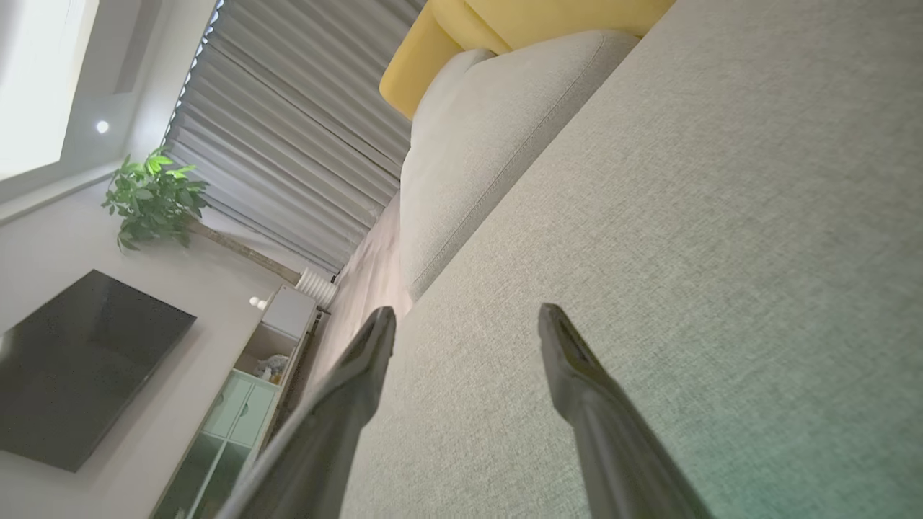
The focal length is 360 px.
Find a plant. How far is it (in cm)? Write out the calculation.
Position in the image: (152, 198)
Endpoints: (128, 249), (174, 167)
Size in the image = √((174 − 128)² + (249 − 167)²) = 94 px
Real size ≈ 75.8 cm
Depth = focal length × real size / size in the image = 360 × 75.8 / 94 = 290.3 cm
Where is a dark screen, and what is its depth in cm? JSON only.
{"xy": [80, 367], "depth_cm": 188.9}
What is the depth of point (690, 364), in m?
0.142
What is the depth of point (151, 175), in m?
2.736
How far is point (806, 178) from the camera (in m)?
0.139
